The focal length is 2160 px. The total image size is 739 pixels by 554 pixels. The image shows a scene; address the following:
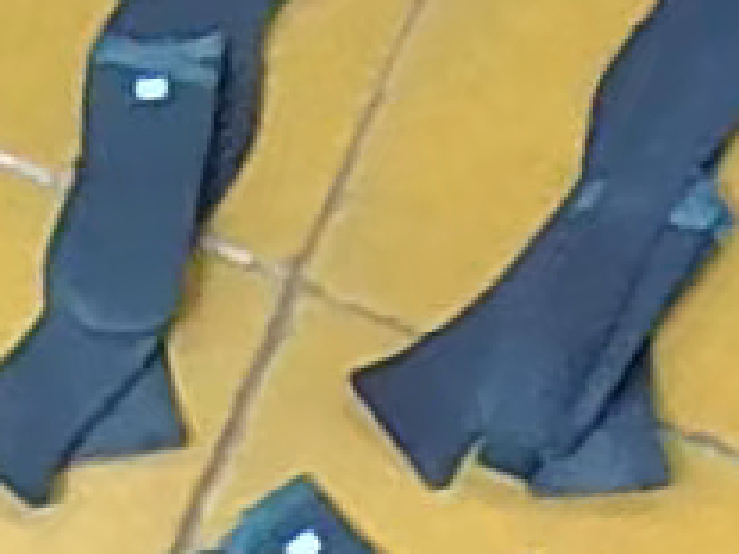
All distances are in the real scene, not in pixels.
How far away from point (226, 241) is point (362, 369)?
49 mm

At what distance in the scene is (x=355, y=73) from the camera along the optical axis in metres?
0.56

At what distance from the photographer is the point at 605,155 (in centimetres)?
54.7

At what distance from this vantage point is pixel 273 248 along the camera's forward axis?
557 mm

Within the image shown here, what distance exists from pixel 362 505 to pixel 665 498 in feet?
0.25

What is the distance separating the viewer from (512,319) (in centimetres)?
54.2

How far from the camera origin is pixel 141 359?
1.823 ft

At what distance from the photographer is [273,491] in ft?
1.79

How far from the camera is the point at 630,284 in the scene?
0.54 meters

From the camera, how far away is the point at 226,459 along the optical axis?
0.55 m

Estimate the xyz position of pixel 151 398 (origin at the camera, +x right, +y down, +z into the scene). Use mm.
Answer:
(-54, 31, 555)

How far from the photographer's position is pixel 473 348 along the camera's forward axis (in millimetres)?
542

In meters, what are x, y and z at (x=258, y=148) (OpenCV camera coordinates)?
(-0.028, -0.033, 0.562)

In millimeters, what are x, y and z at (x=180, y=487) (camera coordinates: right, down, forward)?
(-46, 53, 549)
